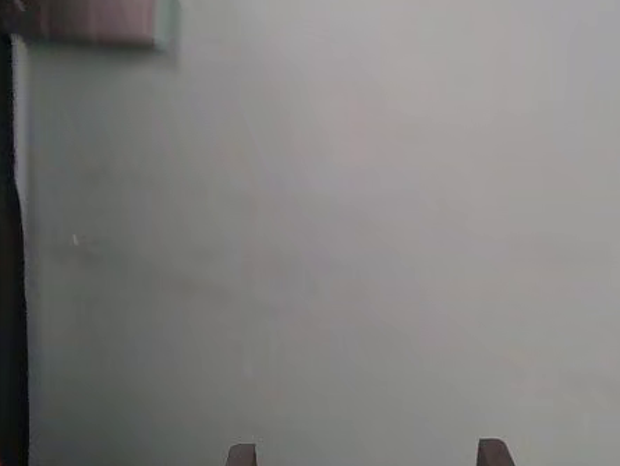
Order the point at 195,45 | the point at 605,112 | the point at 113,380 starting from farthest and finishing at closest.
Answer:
the point at 113,380 → the point at 195,45 → the point at 605,112

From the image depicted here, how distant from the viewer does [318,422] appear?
75.2 cm

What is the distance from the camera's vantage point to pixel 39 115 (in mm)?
868

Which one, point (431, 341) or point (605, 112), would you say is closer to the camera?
point (605, 112)

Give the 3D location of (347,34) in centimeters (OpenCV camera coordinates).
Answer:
(4.6, -24.2, 67.9)

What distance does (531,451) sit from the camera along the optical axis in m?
0.65

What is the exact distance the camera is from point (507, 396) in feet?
2.15

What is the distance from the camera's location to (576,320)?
0.62 meters

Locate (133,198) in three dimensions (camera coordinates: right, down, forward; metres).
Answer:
(-0.261, -0.050, 0.822)

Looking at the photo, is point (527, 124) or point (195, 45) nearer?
point (527, 124)

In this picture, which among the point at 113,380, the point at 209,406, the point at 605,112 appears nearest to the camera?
the point at 605,112

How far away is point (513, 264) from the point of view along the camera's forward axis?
0.64 meters

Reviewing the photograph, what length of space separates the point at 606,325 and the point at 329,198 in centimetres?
36.2

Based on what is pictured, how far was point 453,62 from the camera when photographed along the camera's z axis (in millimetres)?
638

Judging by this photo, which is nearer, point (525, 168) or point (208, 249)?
point (525, 168)

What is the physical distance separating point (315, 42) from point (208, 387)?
1.662ft

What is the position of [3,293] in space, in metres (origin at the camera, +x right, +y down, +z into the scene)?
(-0.481, 0.095, 0.869)

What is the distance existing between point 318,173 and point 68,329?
0.50 meters

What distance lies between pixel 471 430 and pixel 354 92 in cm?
44.8

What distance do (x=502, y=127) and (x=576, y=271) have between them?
0.605 ft

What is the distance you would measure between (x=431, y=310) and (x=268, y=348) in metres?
0.24

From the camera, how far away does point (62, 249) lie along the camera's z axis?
34.78 inches

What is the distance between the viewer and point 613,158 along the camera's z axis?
587 millimetres
